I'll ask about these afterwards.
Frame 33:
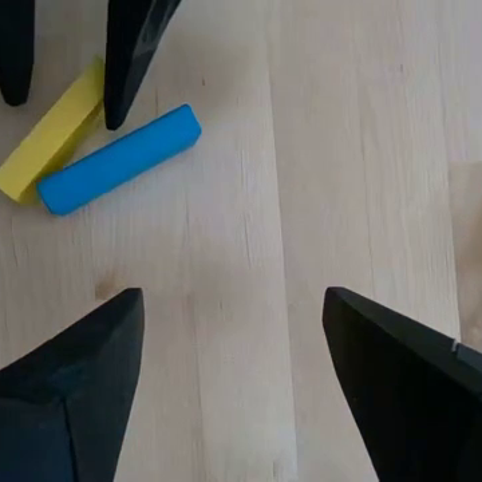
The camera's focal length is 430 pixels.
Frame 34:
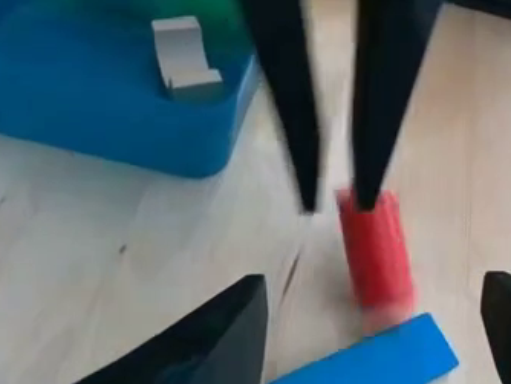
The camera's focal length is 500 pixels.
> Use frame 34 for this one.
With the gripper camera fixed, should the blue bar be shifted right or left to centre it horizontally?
left
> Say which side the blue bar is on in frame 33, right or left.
left
